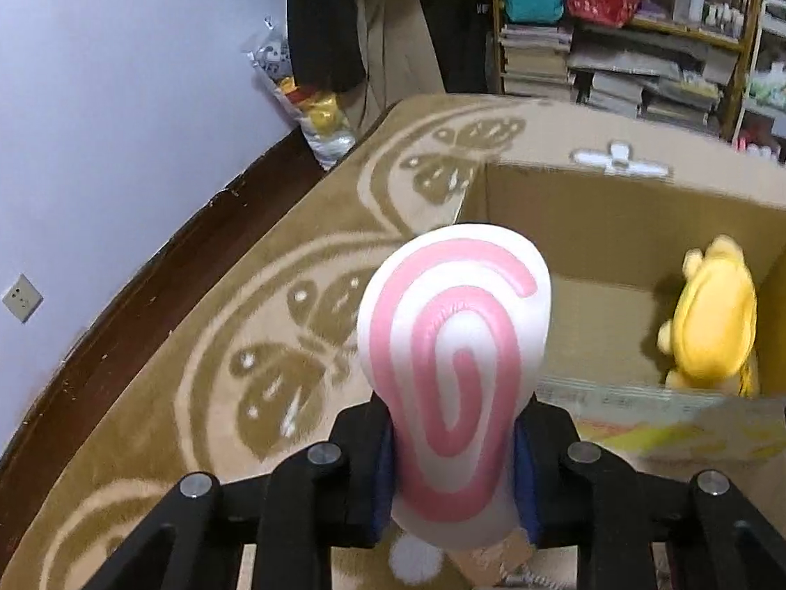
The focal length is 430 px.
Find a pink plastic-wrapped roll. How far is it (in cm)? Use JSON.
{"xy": [457, 311], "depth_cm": 9.0}
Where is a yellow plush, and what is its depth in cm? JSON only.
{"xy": [708, 336], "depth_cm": 24.0}
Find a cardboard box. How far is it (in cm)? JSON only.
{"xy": [611, 238], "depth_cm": 29.8}
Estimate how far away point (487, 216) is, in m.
0.311
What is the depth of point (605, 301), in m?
0.325
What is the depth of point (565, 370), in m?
0.292
